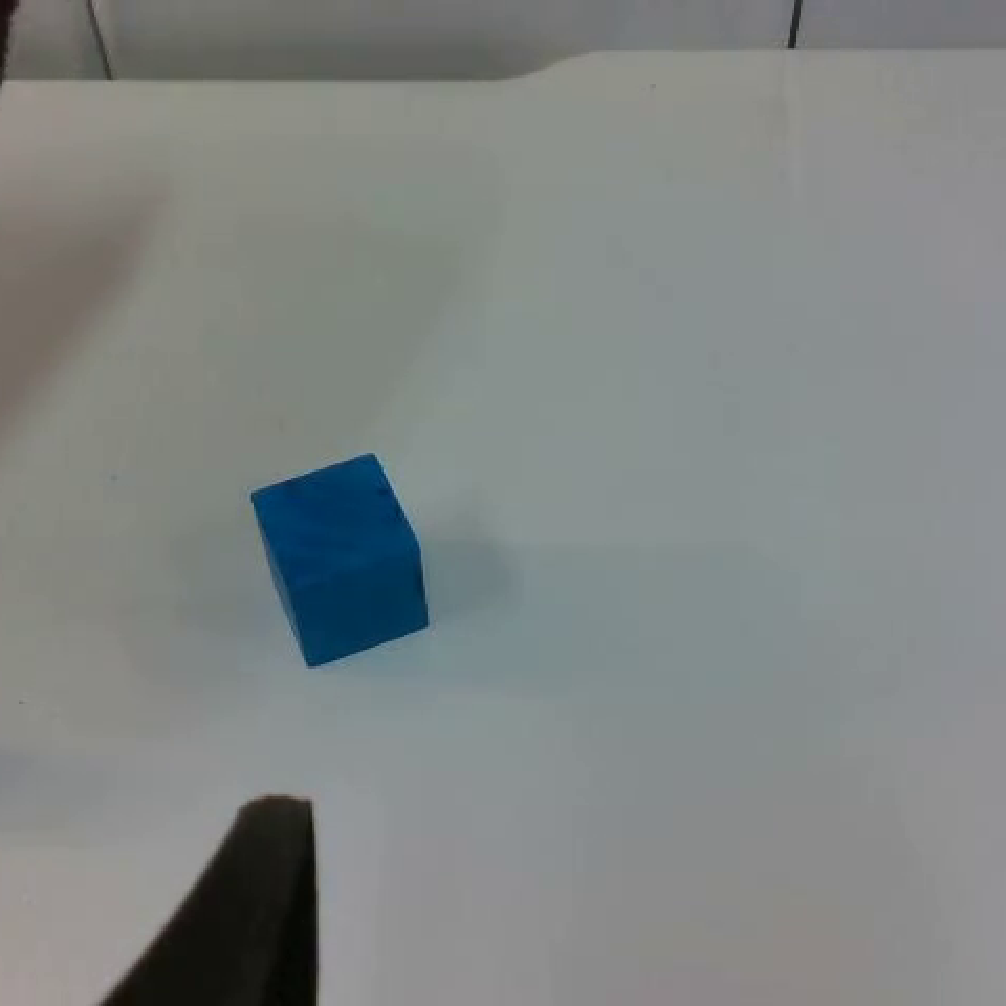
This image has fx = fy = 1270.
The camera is 39.1cm above the table.
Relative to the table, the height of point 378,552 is 5.0cm.
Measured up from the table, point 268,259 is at 0.0cm.
